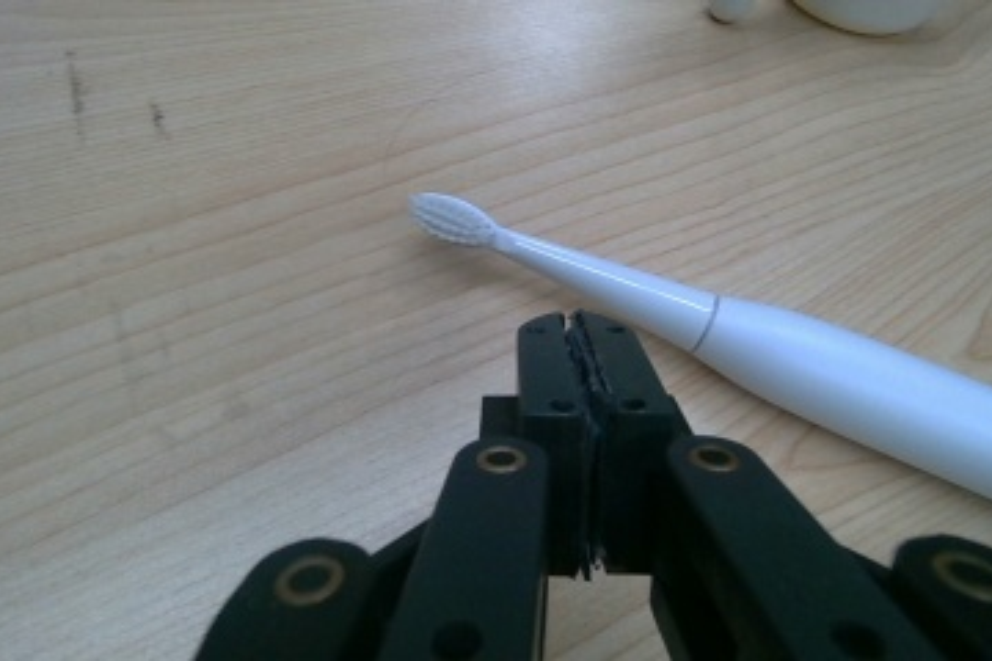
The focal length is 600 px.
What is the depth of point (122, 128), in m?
0.17
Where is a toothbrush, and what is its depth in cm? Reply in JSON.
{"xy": [976, 433], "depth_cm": 13.5}
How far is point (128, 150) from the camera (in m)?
0.17
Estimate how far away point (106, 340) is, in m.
0.14
